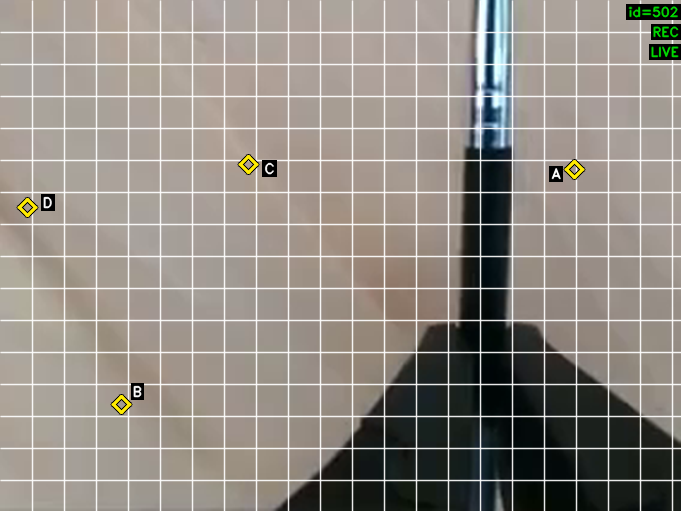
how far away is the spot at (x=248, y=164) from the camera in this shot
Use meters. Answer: Roughly 0.149 meters
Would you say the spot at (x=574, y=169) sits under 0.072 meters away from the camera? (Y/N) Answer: N
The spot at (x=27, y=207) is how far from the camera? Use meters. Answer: Roughly 0.155 meters
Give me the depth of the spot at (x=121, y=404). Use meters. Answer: Roughly 0.156 meters
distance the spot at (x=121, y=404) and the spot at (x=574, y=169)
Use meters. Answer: Roughly 0.098 meters
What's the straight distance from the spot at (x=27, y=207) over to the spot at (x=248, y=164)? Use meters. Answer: Roughly 0.044 meters
